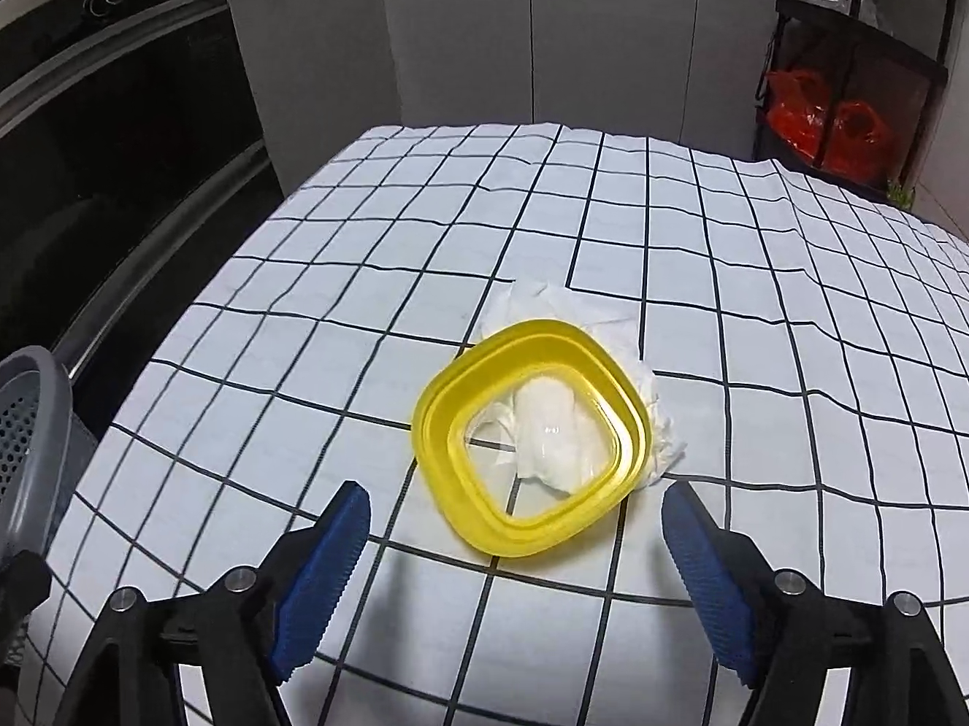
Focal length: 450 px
Work out how far the yellow container at (543, 346) is from the camera's viewpoint. Report lengths in centimetres. No need to be exact. Answer: 16
how wide the yellow container at (543, 346) is, in centimetres? No need to be exact. Answer: 8
